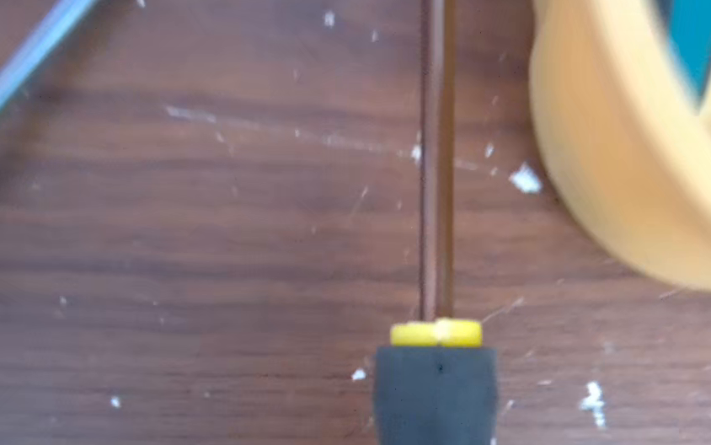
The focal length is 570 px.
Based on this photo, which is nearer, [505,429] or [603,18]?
[603,18]

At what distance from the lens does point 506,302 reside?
0.124 meters

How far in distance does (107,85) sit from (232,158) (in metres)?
0.029

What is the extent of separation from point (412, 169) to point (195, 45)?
5.3cm

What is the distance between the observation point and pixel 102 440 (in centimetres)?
12.4

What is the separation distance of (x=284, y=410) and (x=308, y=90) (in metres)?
0.066

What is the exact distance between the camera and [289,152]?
13.2 centimetres

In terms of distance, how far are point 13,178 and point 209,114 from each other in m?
0.042

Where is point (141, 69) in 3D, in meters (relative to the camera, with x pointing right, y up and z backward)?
(-0.044, 0.029, -0.136)

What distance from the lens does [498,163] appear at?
12.9 centimetres

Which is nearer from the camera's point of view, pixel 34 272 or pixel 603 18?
pixel 603 18

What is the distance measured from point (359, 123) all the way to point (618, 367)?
0.078m

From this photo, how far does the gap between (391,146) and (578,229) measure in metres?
0.046

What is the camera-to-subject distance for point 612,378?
121mm

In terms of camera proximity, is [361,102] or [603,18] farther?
[361,102]

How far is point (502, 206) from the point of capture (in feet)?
0.419

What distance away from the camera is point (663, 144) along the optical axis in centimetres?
6.1

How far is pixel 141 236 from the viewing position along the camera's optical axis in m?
0.131

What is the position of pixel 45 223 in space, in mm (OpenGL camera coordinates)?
(-65, -2, -132)

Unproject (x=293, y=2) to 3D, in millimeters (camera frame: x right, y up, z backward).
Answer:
(-12, 43, -137)

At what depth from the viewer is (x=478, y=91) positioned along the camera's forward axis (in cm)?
13.1
